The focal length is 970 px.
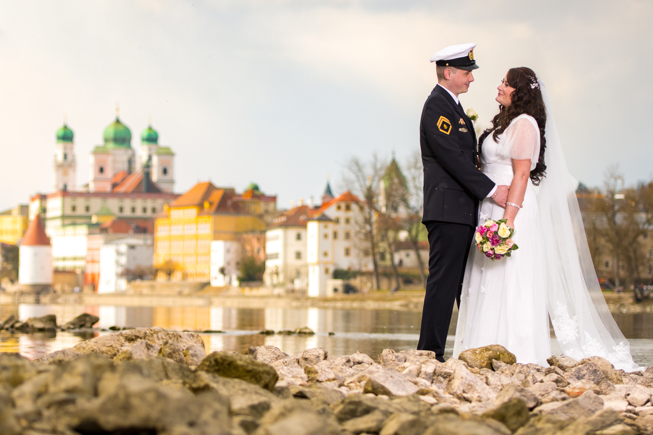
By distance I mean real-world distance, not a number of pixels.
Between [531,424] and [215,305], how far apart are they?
73608 millimetres

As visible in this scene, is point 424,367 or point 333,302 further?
point 333,302

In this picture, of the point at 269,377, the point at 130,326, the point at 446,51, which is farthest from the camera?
the point at 130,326

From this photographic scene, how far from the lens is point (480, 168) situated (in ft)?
23.8

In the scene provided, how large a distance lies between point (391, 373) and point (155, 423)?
219cm

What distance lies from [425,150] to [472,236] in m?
0.71

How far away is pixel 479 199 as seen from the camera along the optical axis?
7.03 m

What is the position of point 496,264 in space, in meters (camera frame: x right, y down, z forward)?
(1.22, 0.34, 7.03)

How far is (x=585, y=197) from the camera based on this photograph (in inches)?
2152

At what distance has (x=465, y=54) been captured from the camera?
6.97 meters

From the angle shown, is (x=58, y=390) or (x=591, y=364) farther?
(x=591, y=364)

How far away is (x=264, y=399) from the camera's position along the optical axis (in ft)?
13.9

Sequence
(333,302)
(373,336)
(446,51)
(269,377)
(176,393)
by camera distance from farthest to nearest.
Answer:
1. (333,302)
2. (373,336)
3. (446,51)
4. (269,377)
5. (176,393)

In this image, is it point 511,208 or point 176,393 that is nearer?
point 176,393

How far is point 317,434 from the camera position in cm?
350

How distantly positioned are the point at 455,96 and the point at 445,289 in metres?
1.39

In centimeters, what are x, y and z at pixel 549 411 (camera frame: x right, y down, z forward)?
(110, 96, 489)

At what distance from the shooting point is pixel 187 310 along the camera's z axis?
150 ft

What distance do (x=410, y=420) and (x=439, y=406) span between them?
839 millimetres

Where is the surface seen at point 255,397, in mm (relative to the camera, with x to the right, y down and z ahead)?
(-311, 785, 4278)

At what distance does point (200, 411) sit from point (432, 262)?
12.8 ft

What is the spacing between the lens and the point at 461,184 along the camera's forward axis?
6922 millimetres

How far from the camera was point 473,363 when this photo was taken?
636cm
